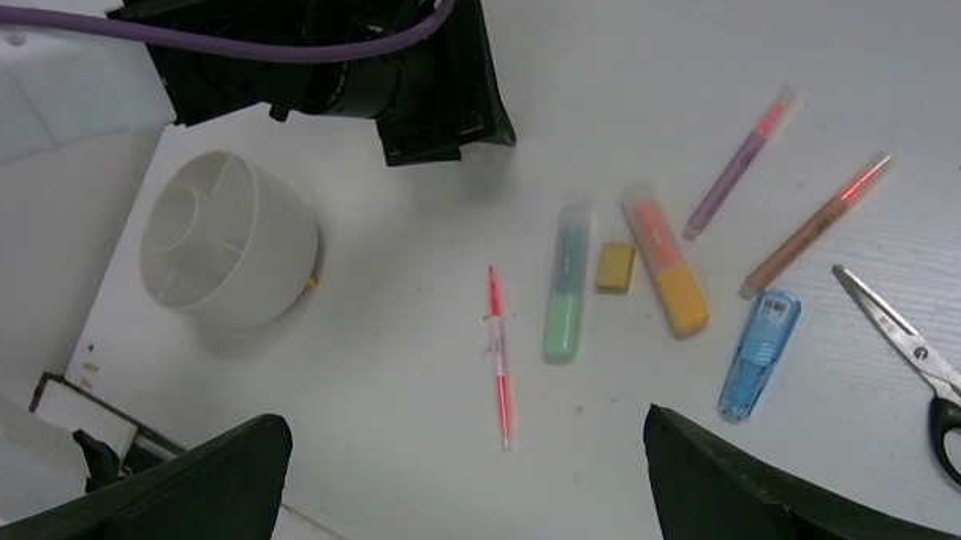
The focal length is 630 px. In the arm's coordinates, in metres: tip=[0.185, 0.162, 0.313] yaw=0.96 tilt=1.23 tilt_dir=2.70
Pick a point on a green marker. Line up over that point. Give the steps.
Green marker: at (564, 322)
Going straight down, the gripper lands at: (687, 499)
Gap right in the image ≈ -0.069 m
Gap up in the image ≈ 0.126 m
Image right, in the arm's axes = (cos(yaw), sin(yaw)) = (cos(0.96), sin(0.96)) = (0.574, 0.819)
Image up, in the arm's axes = (-sin(yaw), cos(yaw)) = (-0.819, 0.574)
Move = gap right × image right + gap up × image up = -0.069 × (0.574, 0.819) + 0.126 × (-0.819, 0.574) = (-0.143, 0.016) m
Target = tip + move = (0.185, 0.162) + (-0.143, 0.016) = (0.042, 0.178) m
Length of the move = √((-0.143)² + 0.016²) = 0.144 m
Lined up before the move (within 0.02 m)? 0.144 ≥ 0.02, so no
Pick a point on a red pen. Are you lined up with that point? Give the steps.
Red pen: at (496, 323)
Going straight down, the gripper lands at: (687, 499)
Gap right in the image ≈ -0.128 m
Gap up in the image ≈ 0.139 m
Image right, in the arm's axes = (cos(yaw), sin(yaw)) = (cos(0.96), sin(0.96)) = (0.574, 0.819)
Image up, in the arm's axes = (-sin(yaw), cos(yaw)) = (-0.819, 0.574)
Move = gap right × image right + gap up × image up = -0.128 × (0.574, 0.819) + 0.139 × (-0.819, 0.574) = (-0.187, -0.025) m
Target = tip + move = (0.185, 0.162) + (-0.187, -0.025) = (-0.002, 0.137) m
Length of the move = √((-0.187)² + (-0.025)²) = 0.189 m
Lined up (within 0.02 m)? 0.189 ≥ 0.02, so no
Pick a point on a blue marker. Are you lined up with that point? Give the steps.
Blue marker: at (774, 314)
Going straight down, the gripper lands at: (687, 499)
Gap right in the image ≈ 0.069 m
Gap up in the image ≈ 0.108 m
Image right, in the arm's axes = (cos(yaw), sin(yaw)) = (cos(0.96), sin(0.96)) = (0.574, 0.819)
Image up, in the arm's axes = (-sin(yaw), cos(yaw)) = (-0.819, 0.574)
Move = gap right × image right + gap up × image up = 0.069 × (0.574, 0.819) + 0.108 × (-0.819, 0.574) = (-0.049, 0.119) m
Target = tip + move = (0.185, 0.162) + (-0.049, 0.119) = (0.136, 0.281) m
Length of the move = √((-0.049)² + 0.119²) = 0.129 m
Lined up (within 0.02 m)? 0.129 ≥ 0.02, so no
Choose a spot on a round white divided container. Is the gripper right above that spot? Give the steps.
Round white divided container: at (228, 244)
Going straight down, the gripper lands at: (687, 499)
Gap right in the image ≈ -0.331 m
Gap up in the image ≈ 0.216 m
Image right, in the arm's axes = (cos(yaw), sin(yaw)) = (cos(0.96), sin(0.96)) = (0.574, 0.819)
Image up, in the arm's axes = (-sin(yaw), cos(yaw)) = (-0.819, 0.574)
Move = gap right × image right + gap up × image up = -0.331 × (0.574, 0.819) + 0.216 × (-0.819, 0.574) = (-0.367, -0.147) m
Target = tip + move = (0.185, 0.162) + (-0.367, -0.147) = (-0.182, 0.015) m
Length of the move = √((-0.367)² + (-0.147)²) = 0.395 m
Lined up (within 0.02 m)? 0.395 ≥ 0.02, so no
